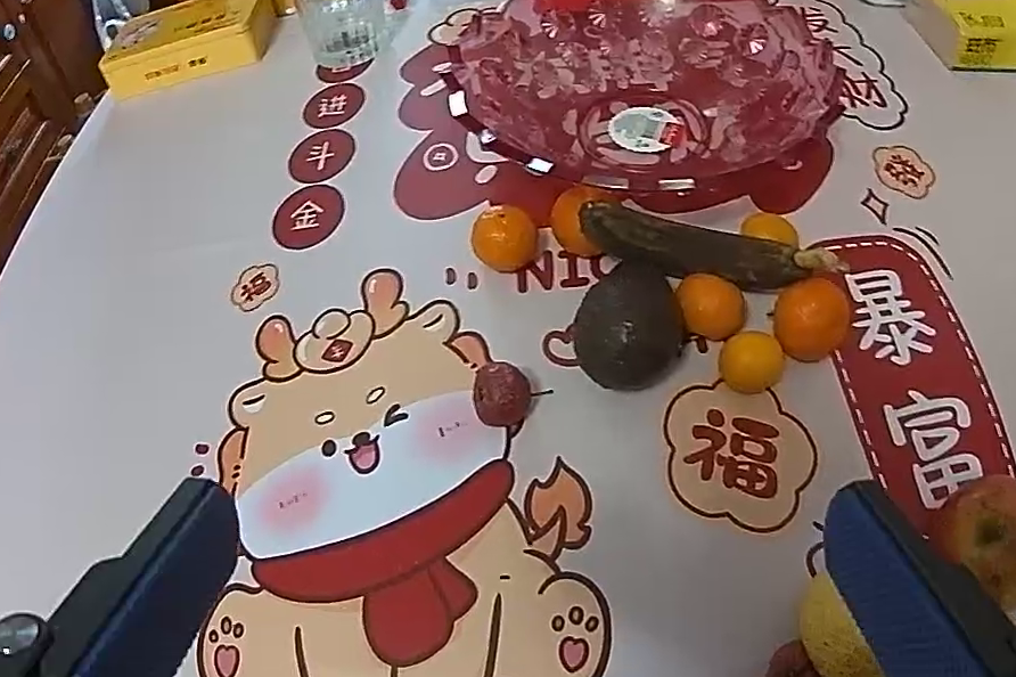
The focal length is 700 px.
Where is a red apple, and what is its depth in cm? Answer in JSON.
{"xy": [999, 536], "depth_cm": 24.2}
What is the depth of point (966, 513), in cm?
25.7
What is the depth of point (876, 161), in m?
0.467
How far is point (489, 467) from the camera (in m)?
0.352
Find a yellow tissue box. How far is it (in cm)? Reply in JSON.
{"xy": [990, 11], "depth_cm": 50.0}
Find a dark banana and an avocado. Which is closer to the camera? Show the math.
Dark banana: at (693, 243), depth ≈ 38.6 cm
Avocado: at (623, 326), depth ≈ 34.2 cm
Comparison: 34.2 < 38.6
Closer to the camera: avocado
